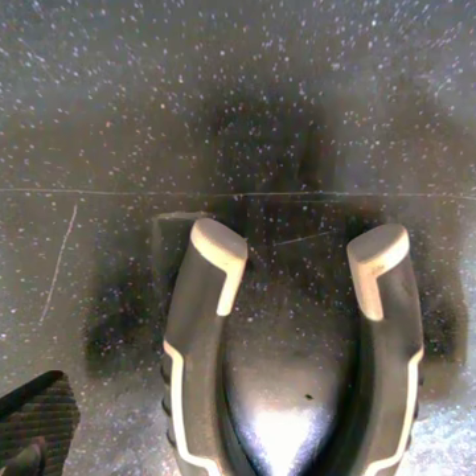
how much distance between gripper fingers and the pliers at column 392, row 347
In mm, please.
=> 29 mm
